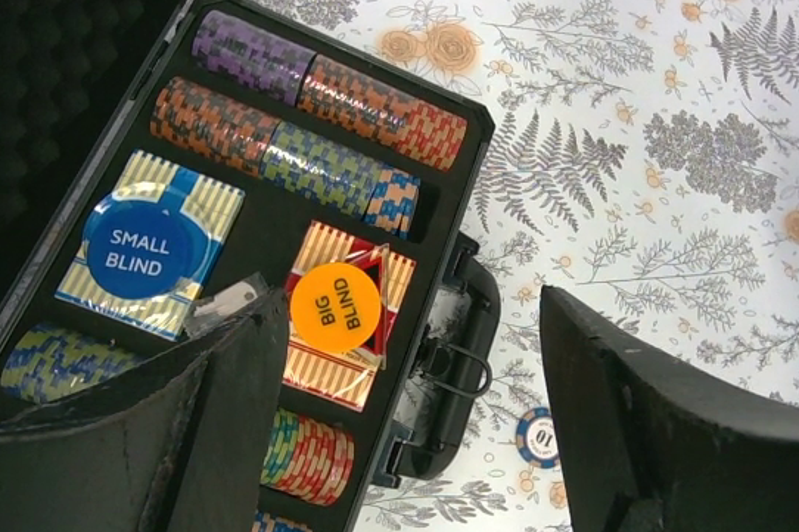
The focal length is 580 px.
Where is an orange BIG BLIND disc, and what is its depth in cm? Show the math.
Pixel: (341, 301)
Edge pixels: (336, 263), (336, 352)
Apparent span = 352 - 263 = 89 px
True span ≈ 4.8 cm
Distance = focal length * true span / apparent span = 580 * 4.8 / 89 = 31.3 cm
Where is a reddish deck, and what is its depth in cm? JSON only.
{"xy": [326, 370], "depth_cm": 31.6}
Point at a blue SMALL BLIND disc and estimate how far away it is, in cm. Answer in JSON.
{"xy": [148, 257], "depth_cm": 29.7}
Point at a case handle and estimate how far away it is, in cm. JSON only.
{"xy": [456, 351], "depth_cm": 37.7}
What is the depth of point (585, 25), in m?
0.490
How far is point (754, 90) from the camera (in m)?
0.516
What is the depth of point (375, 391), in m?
0.327
